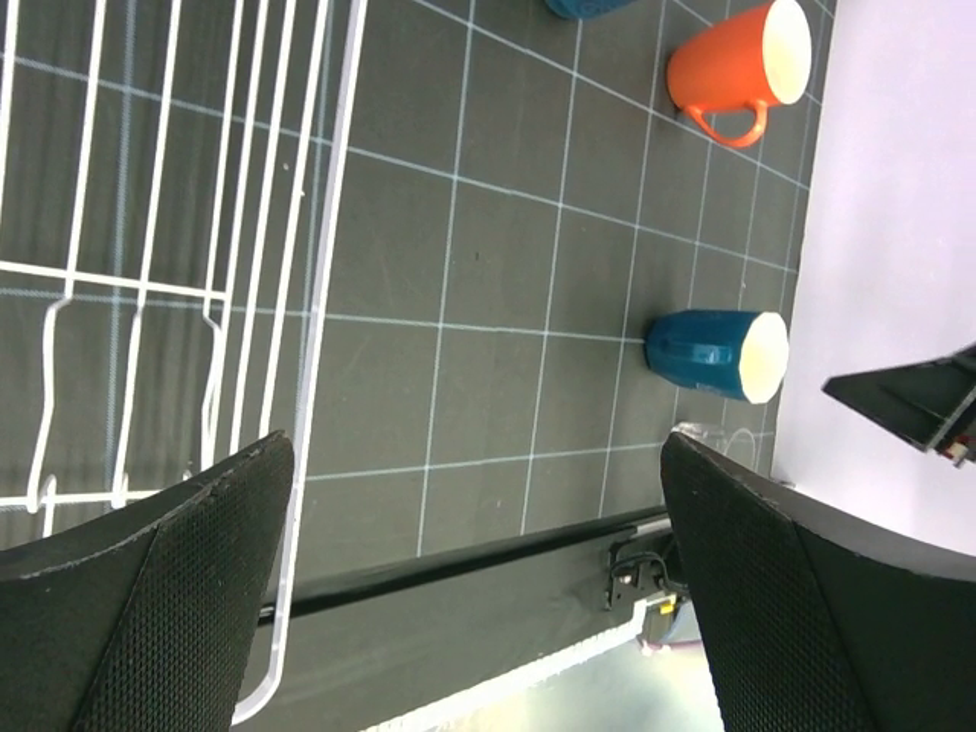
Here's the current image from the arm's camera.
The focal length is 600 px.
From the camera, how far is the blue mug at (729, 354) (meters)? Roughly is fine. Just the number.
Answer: 0.51
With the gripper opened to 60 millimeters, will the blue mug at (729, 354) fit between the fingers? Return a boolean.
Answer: false
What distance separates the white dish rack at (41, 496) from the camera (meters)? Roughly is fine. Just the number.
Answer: 0.30
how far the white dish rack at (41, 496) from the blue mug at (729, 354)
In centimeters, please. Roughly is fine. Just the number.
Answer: 49
